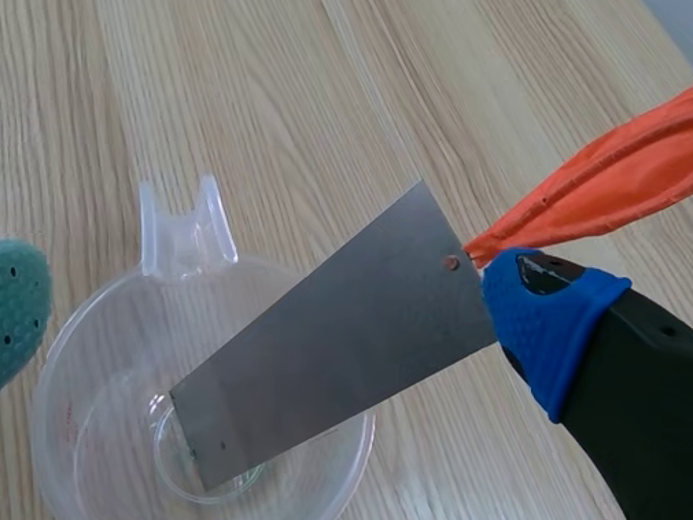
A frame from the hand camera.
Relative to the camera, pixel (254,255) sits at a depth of 10 inches.
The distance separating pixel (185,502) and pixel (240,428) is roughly 2 inches.
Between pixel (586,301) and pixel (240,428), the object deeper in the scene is pixel (240,428).
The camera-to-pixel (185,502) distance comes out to 9 inches.
